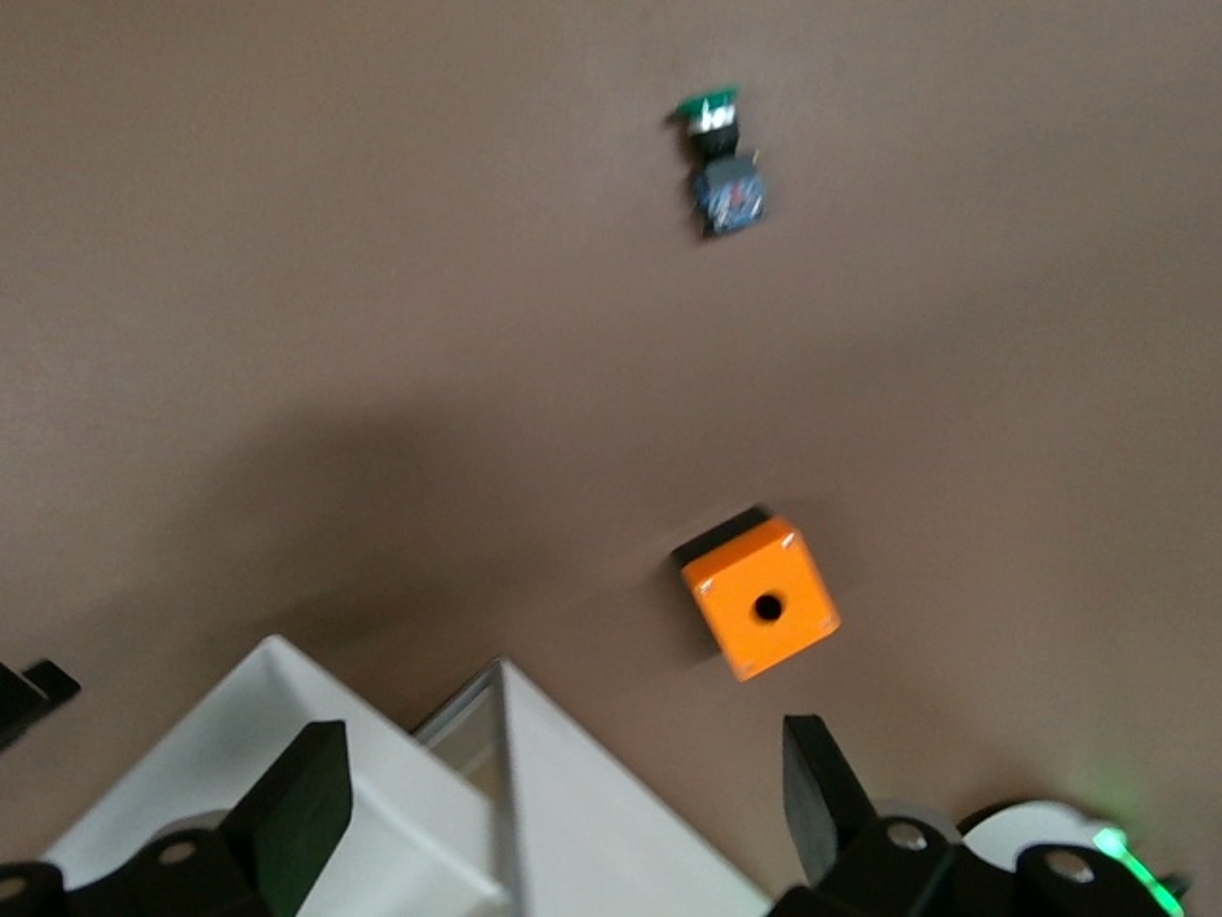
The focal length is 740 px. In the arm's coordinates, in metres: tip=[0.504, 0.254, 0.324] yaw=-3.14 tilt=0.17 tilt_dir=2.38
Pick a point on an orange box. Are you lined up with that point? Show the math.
Orange box: pixel (753, 577)
Where the gripper would land: (531, 438)
Gap right in the image ≈ 0.134 m
Gap up in the image ≈ -0.082 m
Image right, in the arm's axes = (cos(yaw), sin(yaw)) = (cos(-3.14), sin(-3.14)) = (-1.000, -0.002)
Image up, in the arm's axes = (-sin(yaw), cos(yaw)) = (0.002, -1.000)
Move = gap right × image right + gap up × image up = 0.134 × (-1.000, -0.002) + (-0.082) × (0.002, -1.000) = (-0.134, 0.082) m
Goal = tip + move = (0.504, 0.254) + (-0.134, 0.082) = (0.370, 0.336) m
Length of the move = √((-0.134)² + 0.082²) = 0.157 m
Lined up (within 0.02 m)? 0.157 ≥ 0.02, so no
